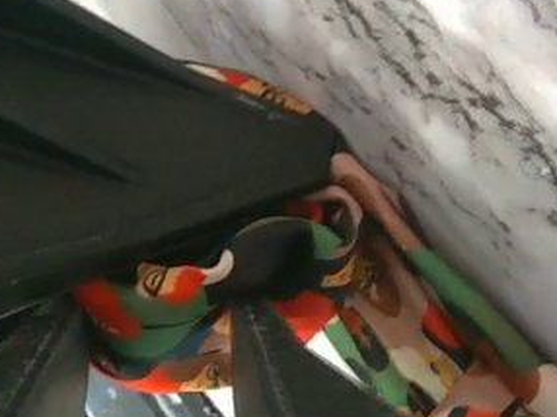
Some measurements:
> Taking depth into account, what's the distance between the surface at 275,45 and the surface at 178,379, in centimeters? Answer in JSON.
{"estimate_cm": 6.6}
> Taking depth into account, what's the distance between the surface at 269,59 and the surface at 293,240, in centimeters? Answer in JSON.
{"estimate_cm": 3.7}
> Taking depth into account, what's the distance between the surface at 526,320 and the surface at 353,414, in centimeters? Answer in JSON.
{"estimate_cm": 5.6}
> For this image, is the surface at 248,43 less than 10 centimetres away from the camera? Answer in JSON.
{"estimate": false}
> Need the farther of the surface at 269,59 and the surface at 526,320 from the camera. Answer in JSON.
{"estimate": "surface at 269,59"}
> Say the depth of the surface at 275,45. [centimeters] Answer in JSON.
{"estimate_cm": 14.5}
